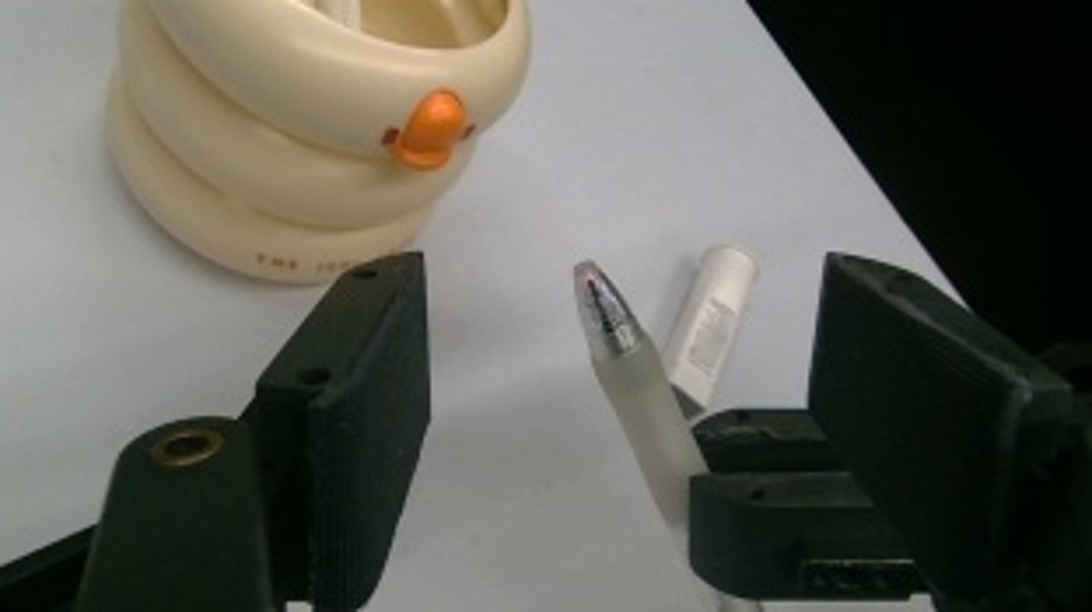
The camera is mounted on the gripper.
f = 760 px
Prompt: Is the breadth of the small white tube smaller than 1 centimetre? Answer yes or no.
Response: no

